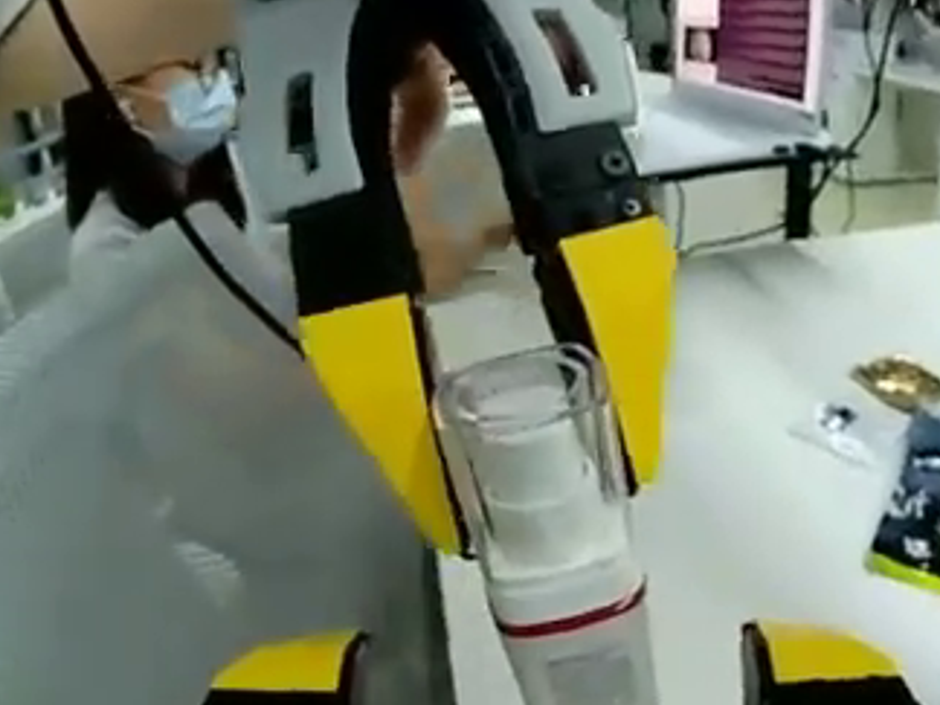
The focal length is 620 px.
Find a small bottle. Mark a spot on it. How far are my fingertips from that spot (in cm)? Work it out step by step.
Where the fingertips would meet: at (606, 617), depth ≈ 12.8 cm
Small bottle: at (523, 419), depth ≈ 9.5 cm
Ahead = object depth - fingertip depth = 9.5 - 12.8 = -3.3 cm
Right of the fingertips ≈ -1.6 cm
Down from the fingertips ≈ -4.7 cm
Total distance = √(ahead² + right² + down²) = √((-3.3)² + (-1.6)² + (-4.7)²) = 6.0 cm
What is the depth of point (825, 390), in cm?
40.0
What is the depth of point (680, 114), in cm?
64.5
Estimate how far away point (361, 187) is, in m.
0.109
